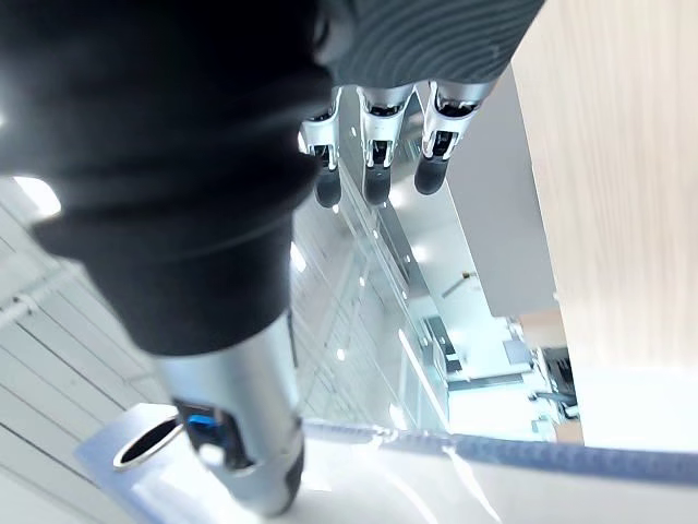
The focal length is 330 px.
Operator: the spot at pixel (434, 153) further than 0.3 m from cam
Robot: No
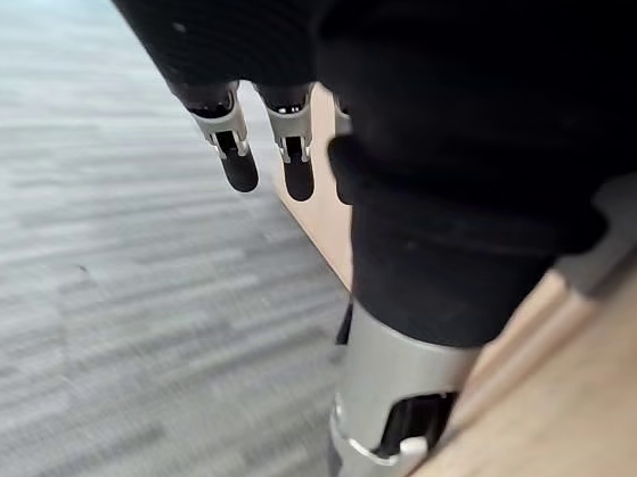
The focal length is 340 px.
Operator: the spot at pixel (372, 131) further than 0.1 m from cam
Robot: No
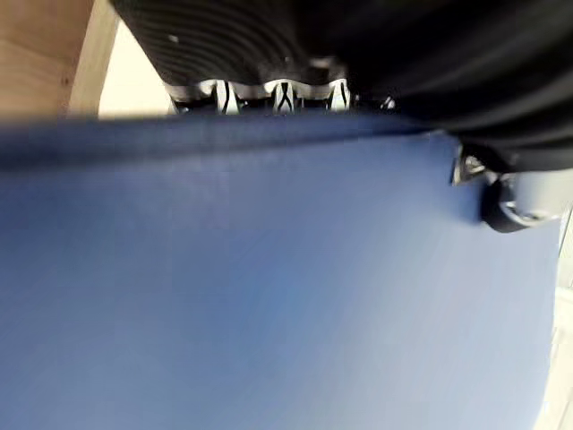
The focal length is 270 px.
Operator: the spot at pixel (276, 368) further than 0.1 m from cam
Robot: No
